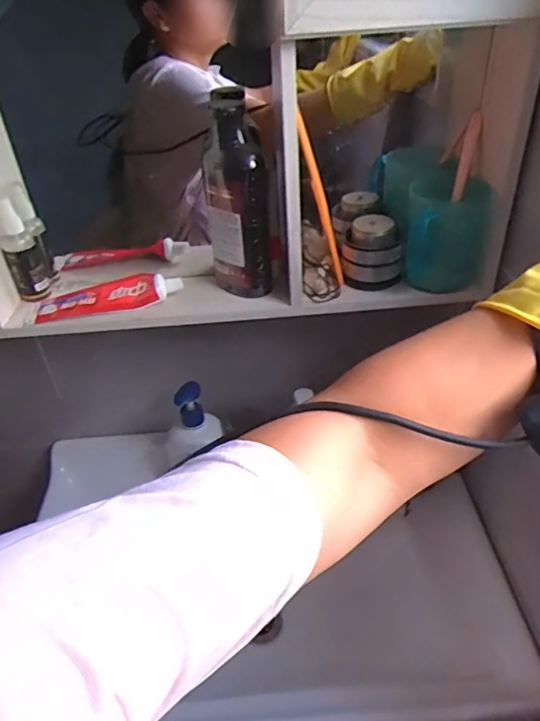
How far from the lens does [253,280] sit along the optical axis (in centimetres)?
59.9

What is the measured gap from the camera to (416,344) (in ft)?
0.99

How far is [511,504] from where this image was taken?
69.0 cm

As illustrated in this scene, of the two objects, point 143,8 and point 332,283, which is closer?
point 332,283

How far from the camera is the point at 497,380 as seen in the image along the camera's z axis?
0.935 ft

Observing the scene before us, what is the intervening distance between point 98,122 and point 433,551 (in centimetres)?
116.8

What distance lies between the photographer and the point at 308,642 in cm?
74.0

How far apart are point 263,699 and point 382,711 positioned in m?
0.13

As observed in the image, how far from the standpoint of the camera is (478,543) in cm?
70.6

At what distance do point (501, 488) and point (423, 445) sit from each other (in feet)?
1.59

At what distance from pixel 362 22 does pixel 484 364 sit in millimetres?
297

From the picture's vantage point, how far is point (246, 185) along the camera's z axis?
1.748ft

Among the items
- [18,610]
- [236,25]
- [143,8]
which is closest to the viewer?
[18,610]

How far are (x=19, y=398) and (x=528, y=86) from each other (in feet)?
2.38

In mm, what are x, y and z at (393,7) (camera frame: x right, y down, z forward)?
(95, -274, 410)

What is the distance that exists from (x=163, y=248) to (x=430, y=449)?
48.8 centimetres

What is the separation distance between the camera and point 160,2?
3.392 feet

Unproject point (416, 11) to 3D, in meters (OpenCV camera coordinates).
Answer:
(0.115, -0.274, 0.415)

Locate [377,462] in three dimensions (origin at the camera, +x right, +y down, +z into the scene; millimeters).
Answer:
(58, 55, 286)

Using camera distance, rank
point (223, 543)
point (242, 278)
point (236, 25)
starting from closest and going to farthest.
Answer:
point (223, 543) → point (242, 278) → point (236, 25)

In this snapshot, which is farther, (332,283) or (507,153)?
(332,283)

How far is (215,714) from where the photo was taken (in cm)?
55.6

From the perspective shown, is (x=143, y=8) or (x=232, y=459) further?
(x=143, y=8)
